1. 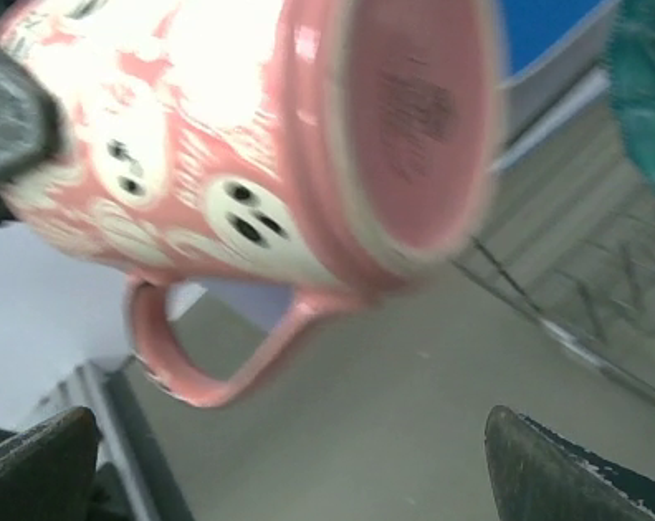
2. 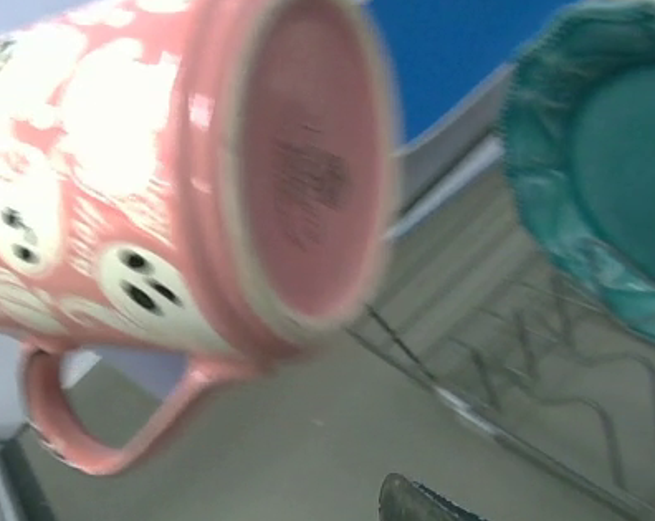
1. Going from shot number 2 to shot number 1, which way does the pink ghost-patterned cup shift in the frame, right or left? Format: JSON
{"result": "right"}
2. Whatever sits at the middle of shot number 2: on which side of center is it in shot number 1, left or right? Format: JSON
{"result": "right"}
